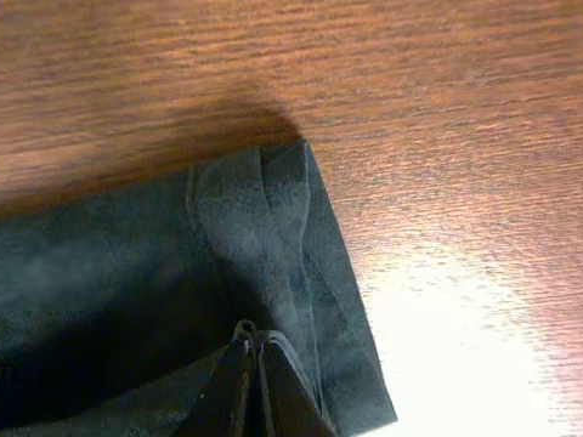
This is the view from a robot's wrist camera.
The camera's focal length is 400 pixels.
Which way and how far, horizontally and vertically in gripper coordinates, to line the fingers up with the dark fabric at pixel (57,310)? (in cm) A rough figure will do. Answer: left 8 centimeters; down 3 centimeters
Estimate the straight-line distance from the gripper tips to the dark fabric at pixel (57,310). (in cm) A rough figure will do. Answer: about 10 centimeters
